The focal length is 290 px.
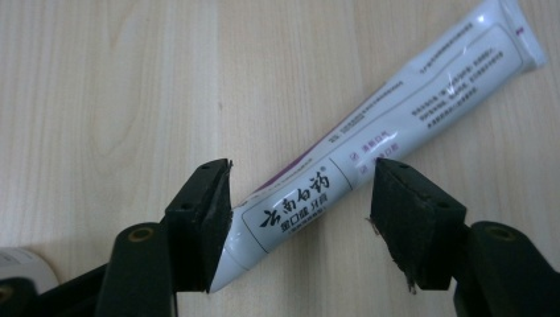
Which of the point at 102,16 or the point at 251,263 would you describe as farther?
the point at 102,16

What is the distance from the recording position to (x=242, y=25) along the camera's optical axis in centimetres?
16.9

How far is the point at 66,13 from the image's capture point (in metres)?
0.187

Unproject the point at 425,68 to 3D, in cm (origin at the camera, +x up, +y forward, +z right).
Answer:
(4.3, 13.7, 7.1)

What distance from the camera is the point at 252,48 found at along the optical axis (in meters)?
0.165

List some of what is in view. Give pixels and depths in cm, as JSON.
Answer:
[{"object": "white toothpaste tube", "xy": [388, 126], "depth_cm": 12.6}]

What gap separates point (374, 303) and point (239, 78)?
0.133 metres

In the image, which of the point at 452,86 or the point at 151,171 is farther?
the point at 151,171

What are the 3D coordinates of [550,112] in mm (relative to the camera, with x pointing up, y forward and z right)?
(22, 139, 133)

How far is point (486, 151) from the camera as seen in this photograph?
0.139m

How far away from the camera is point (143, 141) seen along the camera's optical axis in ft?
0.528

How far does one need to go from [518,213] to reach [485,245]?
99mm

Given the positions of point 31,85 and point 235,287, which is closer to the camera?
point 235,287

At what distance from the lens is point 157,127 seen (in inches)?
6.37

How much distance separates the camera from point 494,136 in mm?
140

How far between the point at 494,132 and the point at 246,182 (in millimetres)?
126

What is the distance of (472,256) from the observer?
6.2 cm

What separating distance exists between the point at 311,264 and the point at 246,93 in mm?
96
